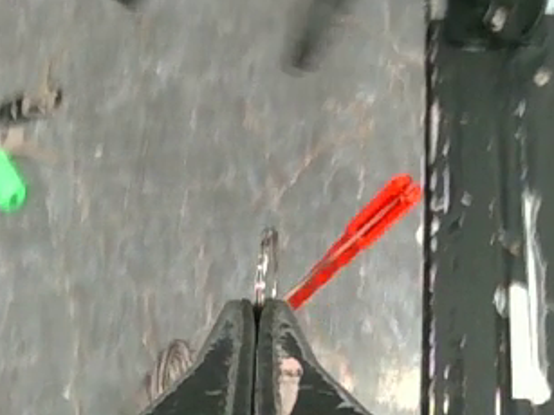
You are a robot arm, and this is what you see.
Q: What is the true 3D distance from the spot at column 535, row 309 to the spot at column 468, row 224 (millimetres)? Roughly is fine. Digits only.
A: 68
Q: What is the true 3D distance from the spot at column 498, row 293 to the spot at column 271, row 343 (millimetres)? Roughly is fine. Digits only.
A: 387
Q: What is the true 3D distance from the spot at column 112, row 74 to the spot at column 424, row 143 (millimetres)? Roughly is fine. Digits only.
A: 232
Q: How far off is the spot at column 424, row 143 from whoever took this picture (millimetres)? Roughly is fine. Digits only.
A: 538
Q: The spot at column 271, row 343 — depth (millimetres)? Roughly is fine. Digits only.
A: 121
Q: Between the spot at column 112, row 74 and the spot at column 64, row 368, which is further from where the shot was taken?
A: spot at column 112, row 74
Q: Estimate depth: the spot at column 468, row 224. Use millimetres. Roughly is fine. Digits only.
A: 505
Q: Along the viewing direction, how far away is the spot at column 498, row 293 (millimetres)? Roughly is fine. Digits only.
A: 482
